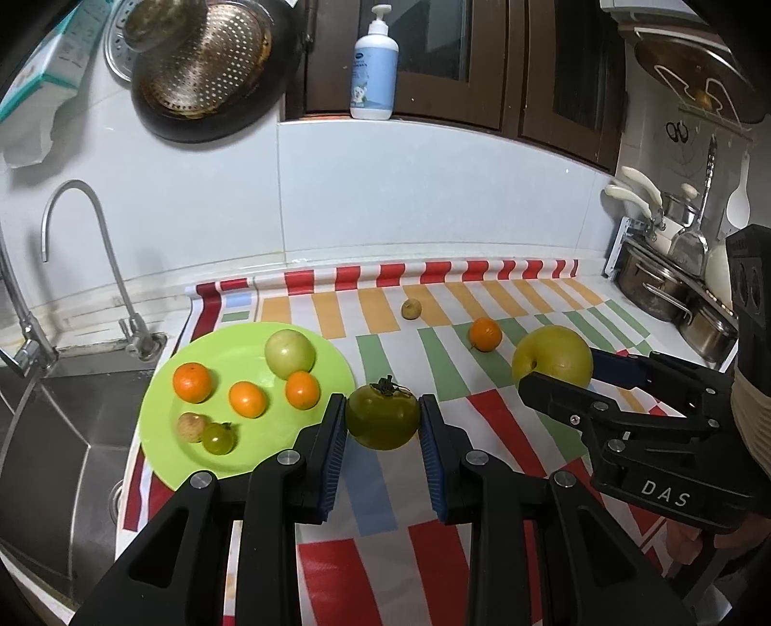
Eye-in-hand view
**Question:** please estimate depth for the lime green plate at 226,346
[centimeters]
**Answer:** 30.5 cm

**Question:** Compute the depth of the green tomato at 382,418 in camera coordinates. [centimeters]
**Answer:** 10.4 cm

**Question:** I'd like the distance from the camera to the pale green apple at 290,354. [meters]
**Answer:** 0.264 m

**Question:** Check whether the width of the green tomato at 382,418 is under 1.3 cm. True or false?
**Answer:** false

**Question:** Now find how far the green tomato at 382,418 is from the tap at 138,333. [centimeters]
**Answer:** 37.7 cm

